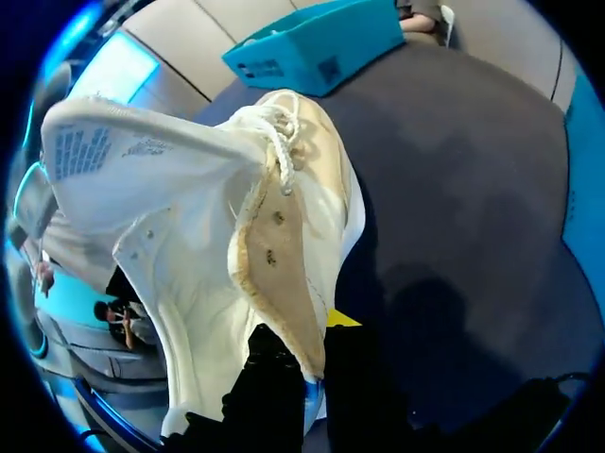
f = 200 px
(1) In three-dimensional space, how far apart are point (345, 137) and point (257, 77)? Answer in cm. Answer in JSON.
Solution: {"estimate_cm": 33.1}
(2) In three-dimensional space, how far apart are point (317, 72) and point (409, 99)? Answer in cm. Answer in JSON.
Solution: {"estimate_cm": 15.1}
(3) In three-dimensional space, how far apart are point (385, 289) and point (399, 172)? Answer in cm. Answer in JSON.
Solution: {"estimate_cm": 12.4}
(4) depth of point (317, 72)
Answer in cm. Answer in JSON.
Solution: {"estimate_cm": 24.4}
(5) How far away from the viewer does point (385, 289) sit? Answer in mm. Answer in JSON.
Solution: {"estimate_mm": 169}
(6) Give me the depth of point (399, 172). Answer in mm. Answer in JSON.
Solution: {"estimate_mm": 196}
